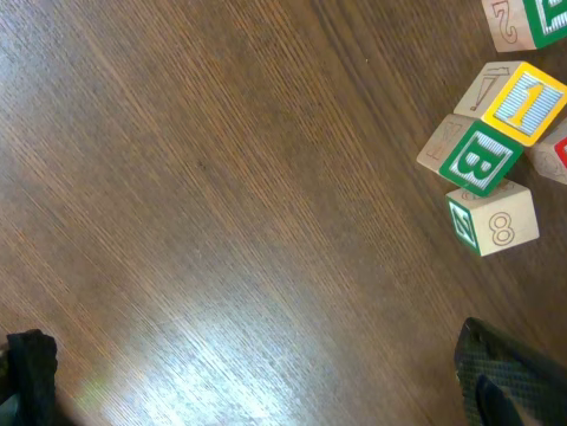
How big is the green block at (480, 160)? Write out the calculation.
Actual size: about 3.0 cm
Edge pixels: (461, 186), (500, 133)
Size in pixels = sqrt((500 - 461)^2 + (186 - 133)^2) = 66 px
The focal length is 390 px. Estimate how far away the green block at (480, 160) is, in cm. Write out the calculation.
Distance from the camera = focal length * actual size / size in pixels = 390 * 3.0 / 66 = 17.7 cm
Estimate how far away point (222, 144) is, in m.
0.224
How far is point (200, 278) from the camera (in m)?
0.255
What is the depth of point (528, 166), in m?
0.216
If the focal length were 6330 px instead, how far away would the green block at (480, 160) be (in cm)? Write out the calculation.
Distance from the camera = focal length * actual size / size in pixels = 6330 * 3.0 / 66 = 287.7 cm
